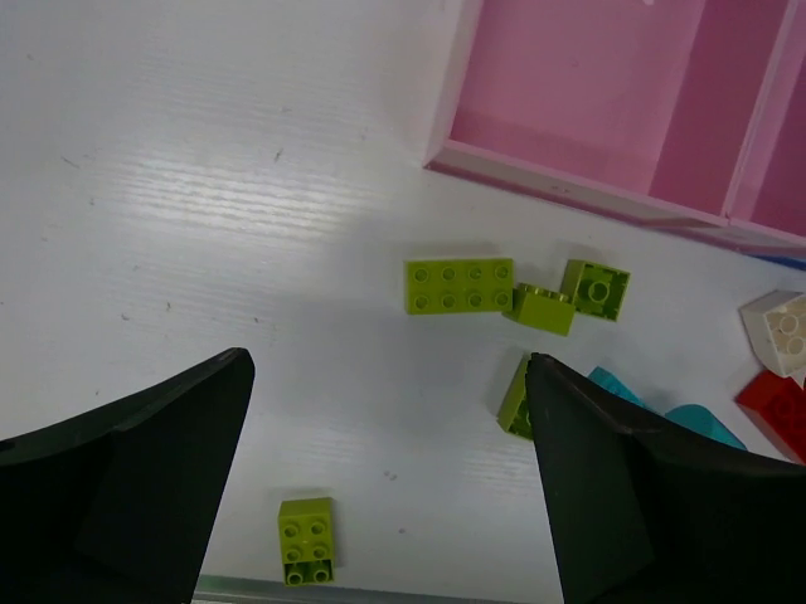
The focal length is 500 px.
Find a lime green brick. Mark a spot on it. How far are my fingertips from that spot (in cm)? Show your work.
Where the fingertips would meet: pixel (382, 362), depth ≈ 14.9 cm
Lime green brick: pixel (304, 519), depth ≈ 30.2 cm
Ahead = object depth − fingertip depth = 30.2 − 14.9 = 15.3 cm
Right of the fingertips ≈ -5.5 cm
Down from the fingertips ≈ 11.4 cm
Distance = √(ahead² + right² + down²) = √(15.3² + (-5.5)² + 11.4²) = 19.9 cm
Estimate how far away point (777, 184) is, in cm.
30.6
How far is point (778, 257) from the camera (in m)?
0.323
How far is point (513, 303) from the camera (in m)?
0.301
